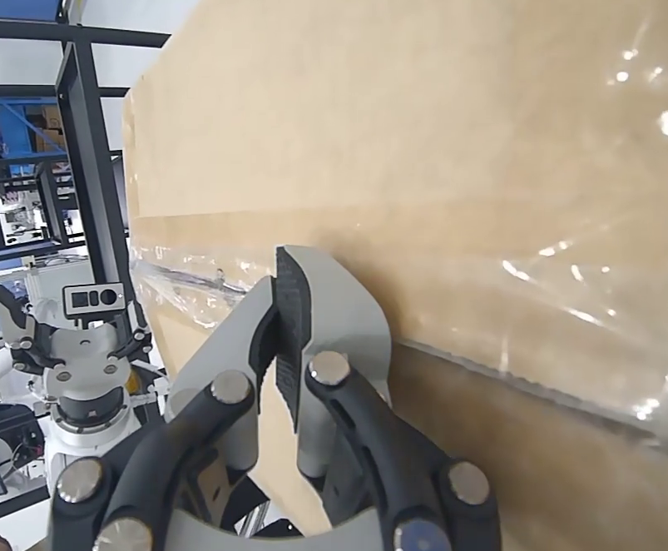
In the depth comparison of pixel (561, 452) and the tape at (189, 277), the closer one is pixel (561, 452).
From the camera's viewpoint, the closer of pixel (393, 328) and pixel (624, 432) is pixel (624, 432).
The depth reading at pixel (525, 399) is 9.1 centimeters.
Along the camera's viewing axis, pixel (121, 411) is 39.1 centimeters out.
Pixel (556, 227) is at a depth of 7.9 centimeters.
